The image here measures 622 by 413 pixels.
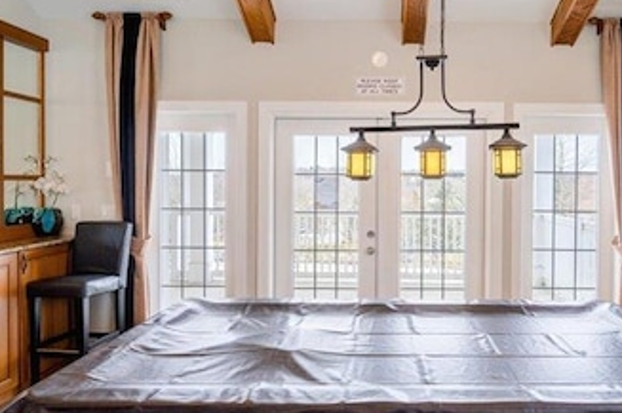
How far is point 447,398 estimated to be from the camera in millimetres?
1469

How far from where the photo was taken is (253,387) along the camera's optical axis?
165cm

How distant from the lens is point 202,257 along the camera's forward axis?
441cm

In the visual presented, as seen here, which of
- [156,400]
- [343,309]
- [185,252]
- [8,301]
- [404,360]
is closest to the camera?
[156,400]

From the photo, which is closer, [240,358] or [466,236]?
[240,358]

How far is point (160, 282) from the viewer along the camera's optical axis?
14.7 feet

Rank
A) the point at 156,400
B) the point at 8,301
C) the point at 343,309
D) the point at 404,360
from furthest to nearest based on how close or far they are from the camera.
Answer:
the point at 8,301
the point at 343,309
the point at 404,360
the point at 156,400

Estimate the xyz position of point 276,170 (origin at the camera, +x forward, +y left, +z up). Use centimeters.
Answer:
(427, 24, 29)

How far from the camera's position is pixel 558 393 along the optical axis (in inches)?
57.6

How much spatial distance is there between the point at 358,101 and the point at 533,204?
1.60m

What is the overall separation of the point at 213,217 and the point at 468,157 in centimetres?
210

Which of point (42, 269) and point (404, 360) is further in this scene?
point (42, 269)

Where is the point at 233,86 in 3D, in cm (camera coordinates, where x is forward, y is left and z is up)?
(423, 57, 94)

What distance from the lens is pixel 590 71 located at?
3738 millimetres

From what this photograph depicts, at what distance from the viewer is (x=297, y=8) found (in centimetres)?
401

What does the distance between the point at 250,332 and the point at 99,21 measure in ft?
10.4

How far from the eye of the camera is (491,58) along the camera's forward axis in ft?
12.7

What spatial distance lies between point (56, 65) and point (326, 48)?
2.14 m

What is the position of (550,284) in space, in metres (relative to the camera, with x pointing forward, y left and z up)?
(3.89, -1.93, -0.63)

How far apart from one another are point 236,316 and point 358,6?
252 cm

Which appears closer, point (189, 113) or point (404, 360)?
point (404, 360)

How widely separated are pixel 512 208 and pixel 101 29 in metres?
3.52

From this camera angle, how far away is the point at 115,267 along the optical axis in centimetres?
408
